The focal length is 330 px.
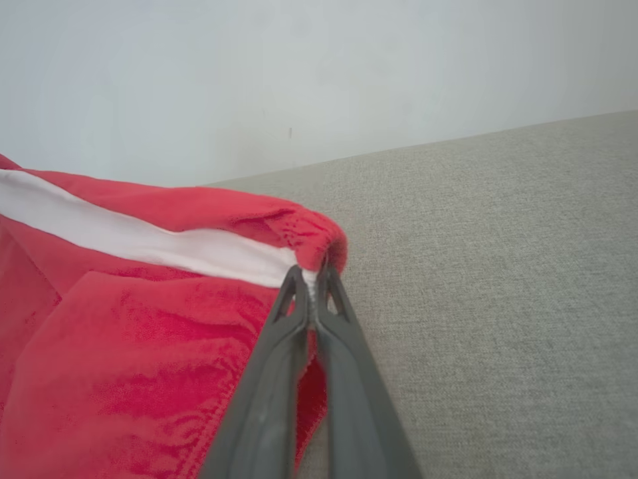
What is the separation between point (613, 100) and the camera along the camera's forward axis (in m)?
0.45

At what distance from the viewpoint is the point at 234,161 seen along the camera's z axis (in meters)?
0.59

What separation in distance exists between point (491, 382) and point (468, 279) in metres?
0.06

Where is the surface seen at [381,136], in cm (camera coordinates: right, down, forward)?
(10.0, -16.3, 52.9)

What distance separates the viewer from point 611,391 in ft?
0.38

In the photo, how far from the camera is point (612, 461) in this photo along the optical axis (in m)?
0.10

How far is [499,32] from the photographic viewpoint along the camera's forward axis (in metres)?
0.43

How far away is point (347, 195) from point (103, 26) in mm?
489

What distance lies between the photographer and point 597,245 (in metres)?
0.17

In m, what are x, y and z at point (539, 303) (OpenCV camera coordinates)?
(0.108, 0.031, 0.154)

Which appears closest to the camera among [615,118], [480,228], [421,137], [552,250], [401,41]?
[552,250]

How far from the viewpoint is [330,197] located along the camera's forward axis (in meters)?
0.29

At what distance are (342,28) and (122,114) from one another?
38.6 centimetres

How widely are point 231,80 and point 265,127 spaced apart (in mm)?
82

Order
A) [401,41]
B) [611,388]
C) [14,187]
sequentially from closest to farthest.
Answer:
[611,388], [14,187], [401,41]

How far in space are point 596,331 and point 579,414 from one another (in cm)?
4.2

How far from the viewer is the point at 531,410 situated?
0.12m

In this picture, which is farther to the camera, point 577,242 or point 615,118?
point 615,118

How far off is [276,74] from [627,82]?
49.4cm

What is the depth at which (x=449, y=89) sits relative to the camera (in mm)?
481

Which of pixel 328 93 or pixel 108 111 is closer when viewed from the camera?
pixel 328 93

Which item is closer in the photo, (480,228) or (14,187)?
(480,228)

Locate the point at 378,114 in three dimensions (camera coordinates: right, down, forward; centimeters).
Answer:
(9.2, -19.1, 51.3)
